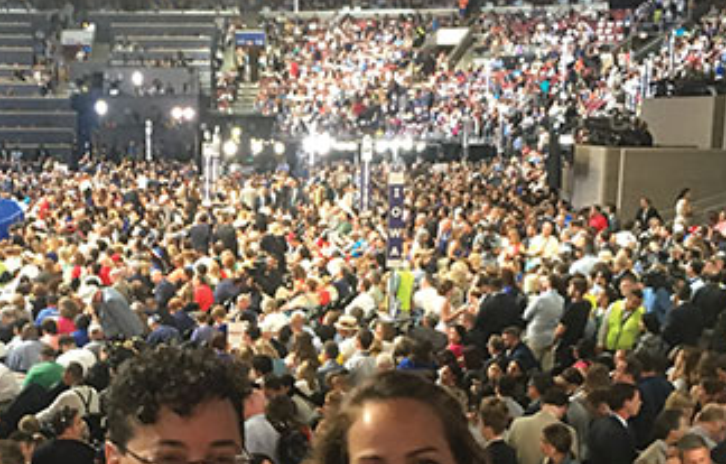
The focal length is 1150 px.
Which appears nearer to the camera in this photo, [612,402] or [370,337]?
[612,402]

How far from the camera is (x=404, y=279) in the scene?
42.1 feet

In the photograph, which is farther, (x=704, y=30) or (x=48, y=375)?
(x=704, y=30)

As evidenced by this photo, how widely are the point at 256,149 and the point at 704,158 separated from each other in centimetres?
1485

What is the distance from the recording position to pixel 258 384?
721 centimetres

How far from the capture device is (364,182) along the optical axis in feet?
53.2

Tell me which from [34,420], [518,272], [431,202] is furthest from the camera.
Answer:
[431,202]

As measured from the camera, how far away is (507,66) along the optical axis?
37701 mm

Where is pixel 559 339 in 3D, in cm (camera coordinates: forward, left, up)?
(1068, -174, -98)

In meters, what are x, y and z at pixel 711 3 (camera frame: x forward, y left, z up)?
(36.76, -10.27, 6.78)

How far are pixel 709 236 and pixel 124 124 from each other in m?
23.4

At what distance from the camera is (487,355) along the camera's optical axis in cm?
936

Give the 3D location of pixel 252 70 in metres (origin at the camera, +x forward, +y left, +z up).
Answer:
(42.14, 4.08, 5.86)

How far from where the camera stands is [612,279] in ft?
39.6

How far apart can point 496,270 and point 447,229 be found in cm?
461

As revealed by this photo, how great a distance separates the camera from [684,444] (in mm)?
6034

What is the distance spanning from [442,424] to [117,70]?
37487 millimetres

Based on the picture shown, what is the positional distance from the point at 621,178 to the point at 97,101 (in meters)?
19.7

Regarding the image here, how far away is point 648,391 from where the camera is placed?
8.15 meters

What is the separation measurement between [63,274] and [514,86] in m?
24.4

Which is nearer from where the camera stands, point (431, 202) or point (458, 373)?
point (458, 373)

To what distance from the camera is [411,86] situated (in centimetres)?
3932

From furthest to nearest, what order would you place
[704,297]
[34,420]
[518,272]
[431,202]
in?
[431,202]
[518,272]
[704,297]
[34,420]
